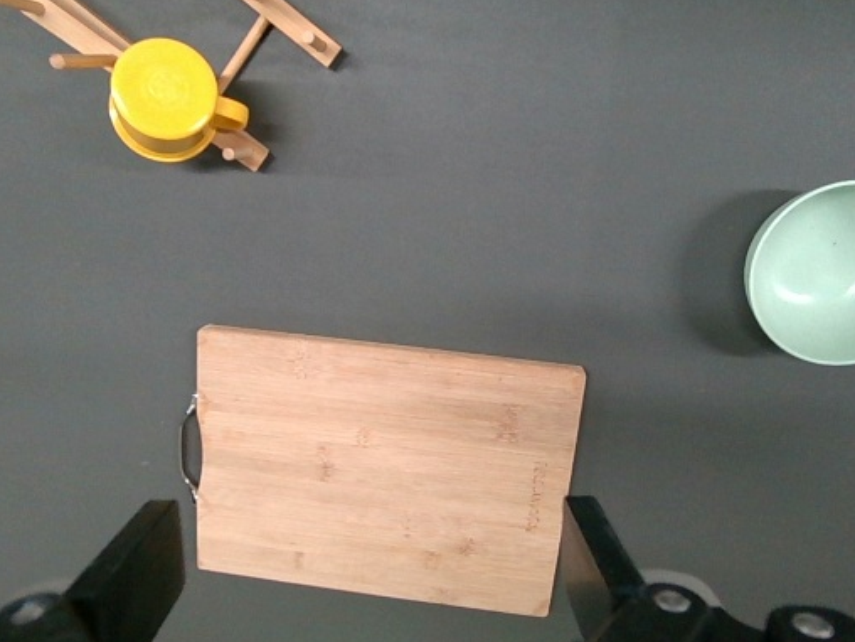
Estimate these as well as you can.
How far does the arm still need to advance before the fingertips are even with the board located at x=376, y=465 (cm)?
40 cm.
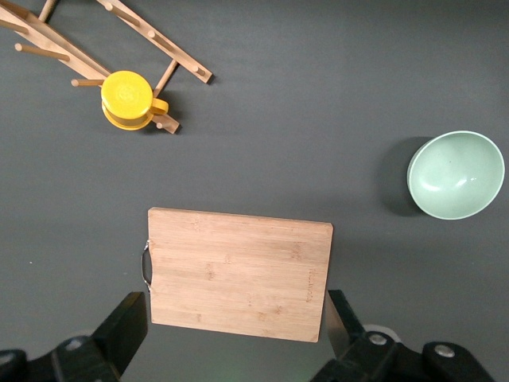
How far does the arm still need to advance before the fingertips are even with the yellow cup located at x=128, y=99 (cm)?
27 cm.
